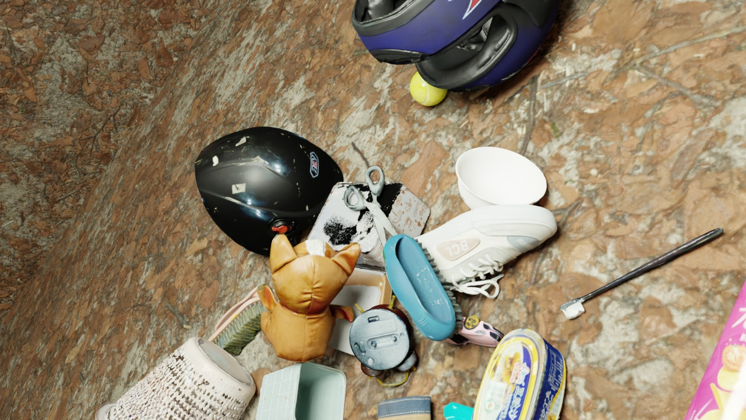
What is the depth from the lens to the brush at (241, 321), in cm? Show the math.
Edges: (257, 288), (208, 340)
Physical size parallel to the image plane ≈ 13.7 cm
Apparent size = sqrt((257 - 208)^2 + (340 - 288)^2) = 71 px
Focal length ≈ 530 px
Distance from the camera = focal length * physical size / apparent size = 530 * 13.7 / 71 = 102.3 cm
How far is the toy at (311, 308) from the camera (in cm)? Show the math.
Edges: (308, 239), (308, 361)
Physical size parallel to the image plane ≈ 17.1 cm
Apparent size = 361 - 239 = 122 px
Distance from the camera = focal length * physical size / apparent size = 530 * 17.1 / 122 = 74.3 cm
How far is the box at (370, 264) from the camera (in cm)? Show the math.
Edges: (412, 193), (329, 347)
Physical size parallel to the image plane ≈ 27.6 cm
Apparent size = sqrt((412 - 329)^2 + (347 - 193)^2) = 175 px
Distance from the camera = focal length * physical size / apparent size = 530 * 27.6 / 175 = 83.6 cm
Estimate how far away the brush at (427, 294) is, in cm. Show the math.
Edges: (389, 238), (451, 337)
Physical size parallel to the image plane ≈ 14.1 cm
Apparent size = sqrt((451 - 389)^2 + (337 - 238)^2) = 117 px
Distance from the camera = focal length * physical size / apparent size = 530 * 14.1 / 117 = 63.9 cm
